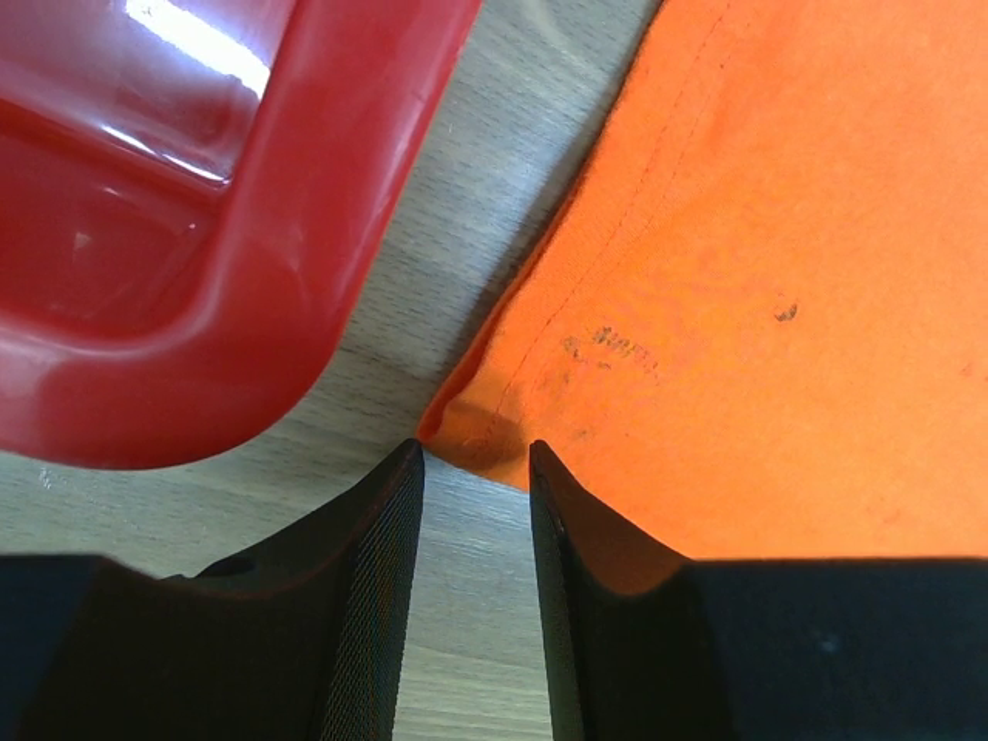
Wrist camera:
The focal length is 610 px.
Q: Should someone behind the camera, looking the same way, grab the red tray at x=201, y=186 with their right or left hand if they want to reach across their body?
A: right
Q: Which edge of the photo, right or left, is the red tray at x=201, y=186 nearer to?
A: left
